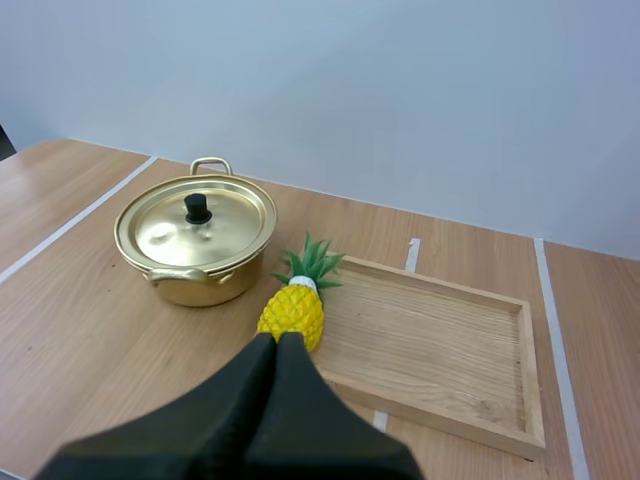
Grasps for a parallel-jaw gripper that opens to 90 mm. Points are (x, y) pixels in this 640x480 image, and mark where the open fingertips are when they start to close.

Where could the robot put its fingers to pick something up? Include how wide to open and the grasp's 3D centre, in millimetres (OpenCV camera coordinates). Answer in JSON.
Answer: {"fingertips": [[501, 363], [551, 378]], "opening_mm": 46, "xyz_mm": [194, 122, 370]}

